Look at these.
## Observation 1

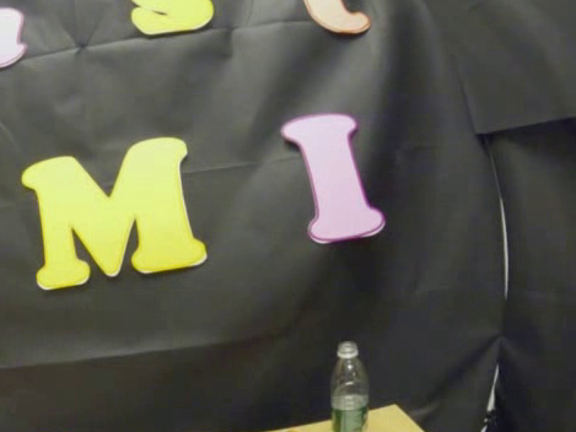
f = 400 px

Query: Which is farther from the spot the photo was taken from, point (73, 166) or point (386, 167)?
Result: point (386, 167)
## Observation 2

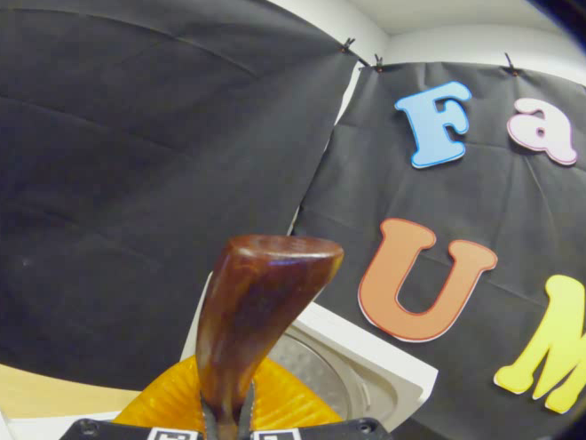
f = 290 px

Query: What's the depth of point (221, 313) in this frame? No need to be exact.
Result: approximately 76 millimetres
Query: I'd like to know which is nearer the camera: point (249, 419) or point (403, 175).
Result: point (249, 419)
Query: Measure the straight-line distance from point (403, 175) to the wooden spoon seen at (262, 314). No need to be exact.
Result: approximately 791 millimetres
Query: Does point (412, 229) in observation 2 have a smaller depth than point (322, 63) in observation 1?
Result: yes
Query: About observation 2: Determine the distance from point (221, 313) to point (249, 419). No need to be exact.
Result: approximately 47 millimetres
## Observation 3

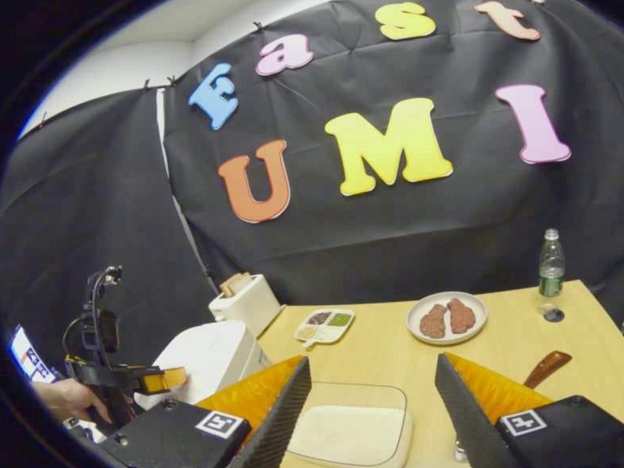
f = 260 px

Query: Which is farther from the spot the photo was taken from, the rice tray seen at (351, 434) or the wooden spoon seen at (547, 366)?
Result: the rice tray
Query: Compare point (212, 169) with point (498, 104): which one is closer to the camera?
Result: point (498, 104)
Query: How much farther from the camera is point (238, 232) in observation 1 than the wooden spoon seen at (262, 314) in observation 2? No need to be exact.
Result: 730 millimetres
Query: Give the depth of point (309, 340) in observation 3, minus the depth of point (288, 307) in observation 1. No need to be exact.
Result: -158 millimetres
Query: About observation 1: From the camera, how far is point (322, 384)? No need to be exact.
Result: approximately 808 millimetres
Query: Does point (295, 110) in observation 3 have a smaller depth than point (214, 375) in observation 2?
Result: no
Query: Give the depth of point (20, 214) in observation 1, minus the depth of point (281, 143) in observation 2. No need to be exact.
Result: -171 millimetres
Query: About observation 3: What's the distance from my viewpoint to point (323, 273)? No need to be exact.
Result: approximately 900 millimetres
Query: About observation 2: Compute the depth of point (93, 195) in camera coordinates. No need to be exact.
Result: approximately 847 millimetres
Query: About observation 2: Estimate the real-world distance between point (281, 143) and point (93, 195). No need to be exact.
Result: approximately 695 millimetres
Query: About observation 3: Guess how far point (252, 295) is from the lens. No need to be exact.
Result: approximately 794 millimetres
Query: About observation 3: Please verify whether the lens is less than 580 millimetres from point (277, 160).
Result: no
